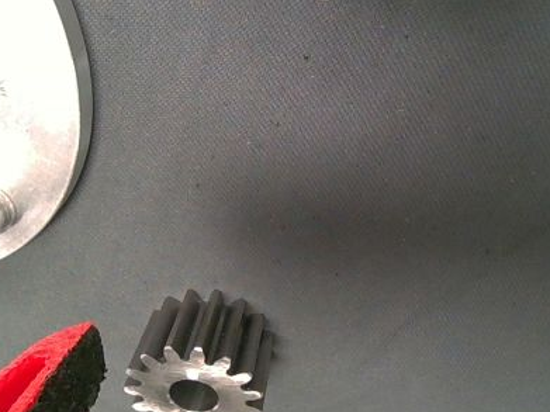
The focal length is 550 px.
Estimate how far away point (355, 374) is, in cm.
18.8
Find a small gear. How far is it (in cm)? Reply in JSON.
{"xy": [201, 364], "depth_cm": 15.4}
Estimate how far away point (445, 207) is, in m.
0.150
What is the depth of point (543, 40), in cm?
12.3
